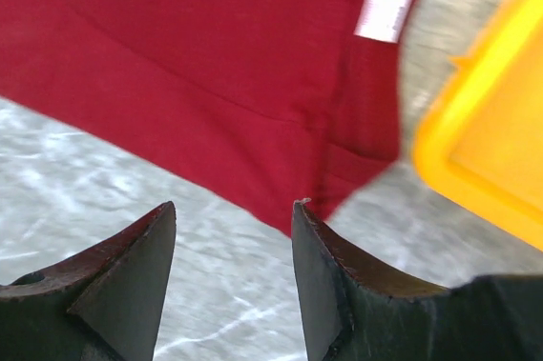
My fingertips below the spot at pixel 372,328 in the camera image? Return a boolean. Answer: false
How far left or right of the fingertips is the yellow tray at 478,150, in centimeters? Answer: right: 15.1 centimeters
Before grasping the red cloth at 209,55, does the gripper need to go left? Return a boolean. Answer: true
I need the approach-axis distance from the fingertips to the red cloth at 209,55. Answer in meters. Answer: approx. 0.124 meters
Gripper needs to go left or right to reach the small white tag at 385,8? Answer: right
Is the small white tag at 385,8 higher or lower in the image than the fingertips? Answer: higher
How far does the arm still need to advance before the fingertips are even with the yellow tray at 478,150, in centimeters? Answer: approx. 7.6 centimeters
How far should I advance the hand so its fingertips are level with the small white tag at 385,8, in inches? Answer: approx. 5.1 inches
